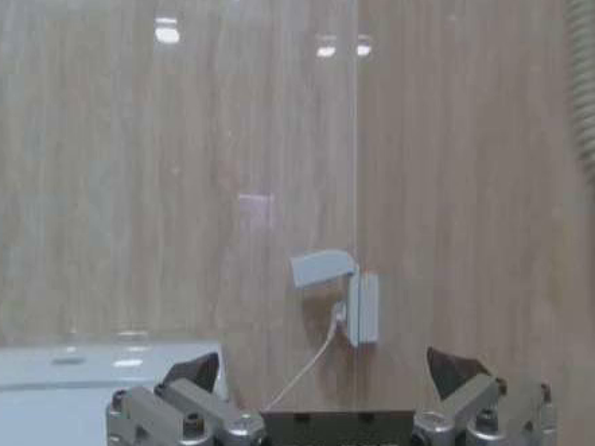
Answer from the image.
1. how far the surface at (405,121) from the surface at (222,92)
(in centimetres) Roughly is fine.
Around 38 cm.
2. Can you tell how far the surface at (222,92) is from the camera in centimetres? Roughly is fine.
Around 85 cm.
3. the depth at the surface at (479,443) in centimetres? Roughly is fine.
Around 12 cm.
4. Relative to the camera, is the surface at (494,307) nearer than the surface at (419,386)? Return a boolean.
True
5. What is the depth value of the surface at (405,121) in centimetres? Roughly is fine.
Around 63 cm.
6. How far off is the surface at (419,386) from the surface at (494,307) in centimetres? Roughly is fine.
Around 21 cm.
